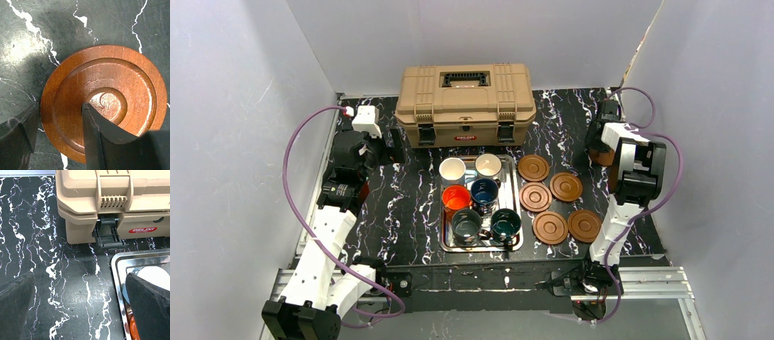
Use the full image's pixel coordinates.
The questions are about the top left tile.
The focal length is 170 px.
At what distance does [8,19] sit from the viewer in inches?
5.07

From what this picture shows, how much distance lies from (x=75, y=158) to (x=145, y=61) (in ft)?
0.34

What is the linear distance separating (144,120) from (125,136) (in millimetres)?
91

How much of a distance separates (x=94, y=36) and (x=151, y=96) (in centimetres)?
7.1

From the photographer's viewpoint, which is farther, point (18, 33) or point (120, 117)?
point (120, 117)

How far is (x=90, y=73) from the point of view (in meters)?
0.14

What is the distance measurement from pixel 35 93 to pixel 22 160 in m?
0.06

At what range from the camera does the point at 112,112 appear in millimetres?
157

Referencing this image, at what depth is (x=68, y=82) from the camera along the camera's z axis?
14.3 centimetres

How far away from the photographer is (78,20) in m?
0.14

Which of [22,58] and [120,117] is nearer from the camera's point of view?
[22,58]

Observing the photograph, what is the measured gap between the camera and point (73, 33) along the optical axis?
140 millimetres

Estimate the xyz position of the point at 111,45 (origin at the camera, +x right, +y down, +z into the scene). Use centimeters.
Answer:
(2.1, -3.1, 13.9)

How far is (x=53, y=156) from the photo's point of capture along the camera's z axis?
16.6cm

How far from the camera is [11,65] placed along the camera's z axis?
0.453ft

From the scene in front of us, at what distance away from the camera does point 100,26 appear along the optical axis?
142mm

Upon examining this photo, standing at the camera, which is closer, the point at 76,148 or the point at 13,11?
the point at 13,11

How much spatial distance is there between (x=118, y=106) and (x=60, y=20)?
0.09 metres

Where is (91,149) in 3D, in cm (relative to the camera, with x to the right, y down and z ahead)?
(0.4, 3.6, 9.6)

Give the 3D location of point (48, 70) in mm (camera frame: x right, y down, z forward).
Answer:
(-31, -12, 144)

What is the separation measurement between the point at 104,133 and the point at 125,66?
0.264 ft
